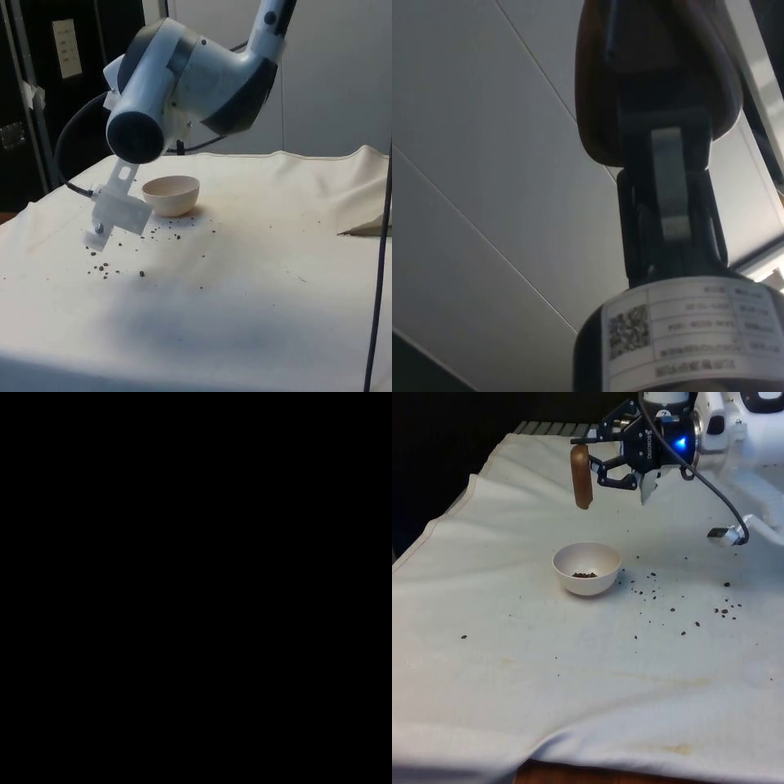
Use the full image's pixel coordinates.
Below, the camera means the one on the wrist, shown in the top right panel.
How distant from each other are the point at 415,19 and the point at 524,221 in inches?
18.54

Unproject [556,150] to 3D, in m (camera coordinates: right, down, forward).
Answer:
(-0.065, -0.094, 1.029)

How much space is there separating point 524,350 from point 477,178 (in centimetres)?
57.4

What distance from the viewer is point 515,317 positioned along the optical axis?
4.237ft

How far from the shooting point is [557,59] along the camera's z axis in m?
0.923

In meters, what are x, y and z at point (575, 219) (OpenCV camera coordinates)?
(-0.029, 0.056, 1.146)

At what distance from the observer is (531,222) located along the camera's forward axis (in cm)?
112.6

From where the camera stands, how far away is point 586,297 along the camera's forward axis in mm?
1298

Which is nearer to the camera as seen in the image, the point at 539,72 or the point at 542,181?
the point at 539,72

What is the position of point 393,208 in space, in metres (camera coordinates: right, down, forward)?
(-0.406, 0.025, 1.044)

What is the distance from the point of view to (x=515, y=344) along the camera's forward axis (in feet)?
4.433

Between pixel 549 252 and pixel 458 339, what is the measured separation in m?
0.365

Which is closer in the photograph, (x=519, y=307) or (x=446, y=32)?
(x=446, y=32)

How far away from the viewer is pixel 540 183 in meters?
1.068

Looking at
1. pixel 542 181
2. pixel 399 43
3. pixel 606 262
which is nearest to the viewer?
pixel 399 43

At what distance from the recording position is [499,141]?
0.995 metres

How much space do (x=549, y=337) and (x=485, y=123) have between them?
2.186 ft

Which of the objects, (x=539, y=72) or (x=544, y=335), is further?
(x=544, y=335)

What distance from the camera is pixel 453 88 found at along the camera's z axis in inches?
36.25

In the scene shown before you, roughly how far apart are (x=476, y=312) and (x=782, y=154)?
95.4 cm

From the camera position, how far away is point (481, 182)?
104.2 centimetres

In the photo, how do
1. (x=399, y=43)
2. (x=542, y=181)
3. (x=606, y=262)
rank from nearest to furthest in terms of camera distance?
(x=399, y=43) < (x=542, y=181) < (x=606, y=262)

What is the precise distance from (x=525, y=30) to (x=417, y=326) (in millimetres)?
782
